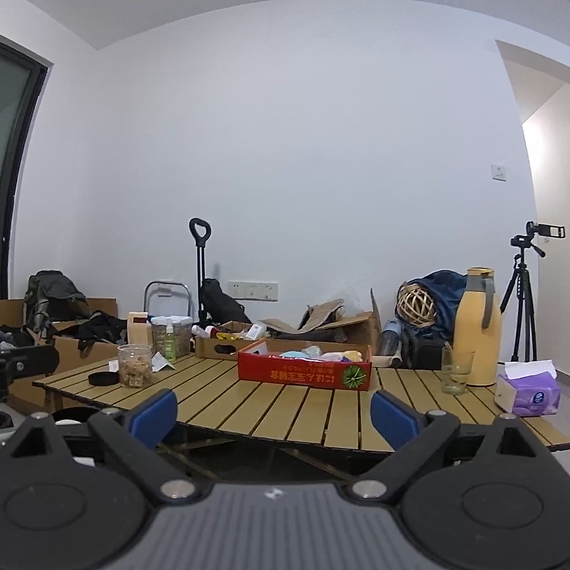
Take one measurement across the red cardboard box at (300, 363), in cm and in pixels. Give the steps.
Real size ≈ 32.4 cm
Edge pixels: (237, 358), (371, 369)
Apparent size = √((371 - 237)² + (369 - 358)²) = 134 px
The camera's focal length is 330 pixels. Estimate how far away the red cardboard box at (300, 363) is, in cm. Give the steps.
Depth = focal length × real size / apparent size = 330 × 32.4 / 134 = 79.8 cm
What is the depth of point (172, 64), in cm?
158.9
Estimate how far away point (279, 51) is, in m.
1.457
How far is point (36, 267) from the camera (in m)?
1.693
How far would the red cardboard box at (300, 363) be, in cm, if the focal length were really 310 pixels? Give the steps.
Depth = focal length × real size / apparent size = 310 × 32.4 / 134 = 75.0 cm
